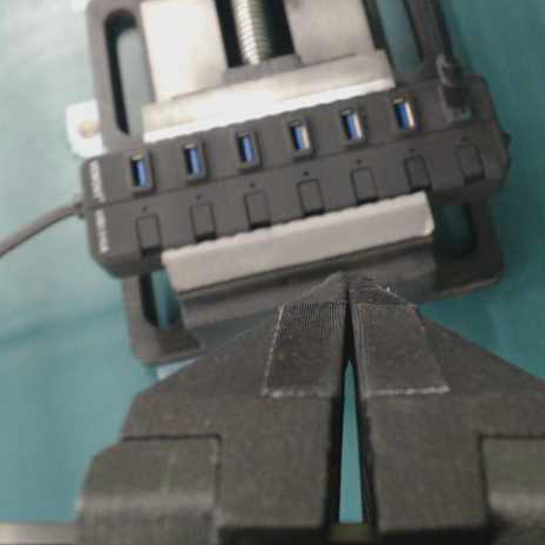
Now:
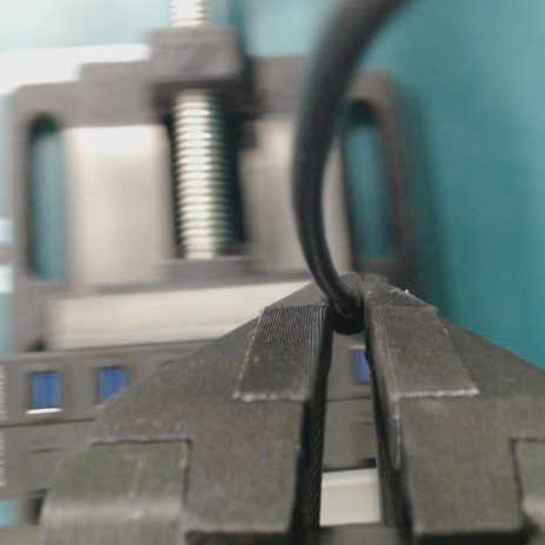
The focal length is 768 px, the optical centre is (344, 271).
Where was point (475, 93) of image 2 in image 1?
out of view
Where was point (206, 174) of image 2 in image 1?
[249, 3]
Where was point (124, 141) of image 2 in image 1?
[181, 3]
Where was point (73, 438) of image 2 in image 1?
[163, 206]
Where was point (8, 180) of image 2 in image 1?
[93, 65]
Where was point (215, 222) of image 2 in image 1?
[263, 40]
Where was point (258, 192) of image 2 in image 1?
[298, 23]
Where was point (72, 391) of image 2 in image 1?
[158, 171]
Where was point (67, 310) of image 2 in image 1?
[147, 113]
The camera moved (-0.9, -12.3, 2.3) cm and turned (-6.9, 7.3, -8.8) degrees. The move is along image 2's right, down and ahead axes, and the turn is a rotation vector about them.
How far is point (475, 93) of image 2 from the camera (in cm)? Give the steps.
Match in image 1: out of view, so can't triangulate
Depth by eye ≈ 34.0 cm
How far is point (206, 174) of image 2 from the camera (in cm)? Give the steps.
Match in image 1: (249, 3)
Lens distortion: small
Corrected for the turn = (249, 3) rotated by (6.9, -7.3, 8.8) degrees = (193, -133)
Shift in y = -133 − 174 = -307 px
Pixels from centre = -133 − 271 = -404 px
Depth = (focal length × move down − pixels from centre × move ahead) ÷ shift = (768 × (-12.3) − (-404) × 2.3) ÷ (-307) = (-9446.4 − (-929.2)) ÷ (-307) = -8517.2 ÷ (-307) = 27.7 cm
